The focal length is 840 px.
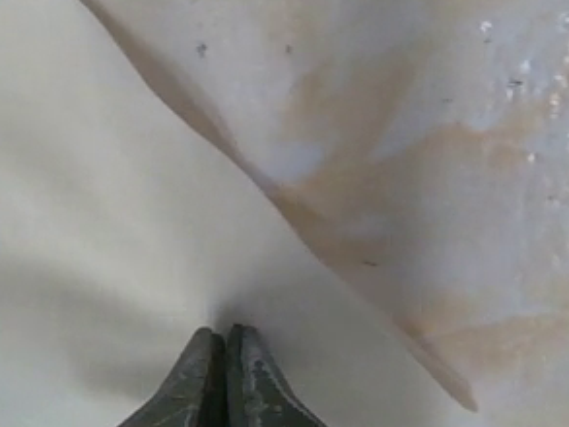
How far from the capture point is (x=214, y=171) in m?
0.141

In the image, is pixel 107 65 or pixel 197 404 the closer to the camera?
pixel 197 404

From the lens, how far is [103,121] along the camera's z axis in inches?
5.58

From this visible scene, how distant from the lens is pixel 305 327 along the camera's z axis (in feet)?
0.485

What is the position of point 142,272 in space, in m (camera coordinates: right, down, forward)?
(-0.025, 0.011, 0.148)

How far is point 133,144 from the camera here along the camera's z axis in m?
0.142

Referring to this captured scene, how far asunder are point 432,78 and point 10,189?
75mm

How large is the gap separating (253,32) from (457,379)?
0.225 feet

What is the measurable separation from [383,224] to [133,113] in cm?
4.6

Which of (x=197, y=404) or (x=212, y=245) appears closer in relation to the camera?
(x=197, y=404)

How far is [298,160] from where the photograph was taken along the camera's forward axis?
139 millimetres

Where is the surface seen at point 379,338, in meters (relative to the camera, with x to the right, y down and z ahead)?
(0.016, 0.022, 0.147)

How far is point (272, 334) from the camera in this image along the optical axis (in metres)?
0.149

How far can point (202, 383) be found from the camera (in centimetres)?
11.3

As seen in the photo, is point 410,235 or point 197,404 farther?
point 410,235

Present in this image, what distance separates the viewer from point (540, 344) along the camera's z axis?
0.142 meters

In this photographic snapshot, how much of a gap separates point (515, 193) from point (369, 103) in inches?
1.06

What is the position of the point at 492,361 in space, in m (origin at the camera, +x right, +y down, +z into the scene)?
(0.035, 0.025, 0.144)

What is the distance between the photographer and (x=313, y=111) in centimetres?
13.6
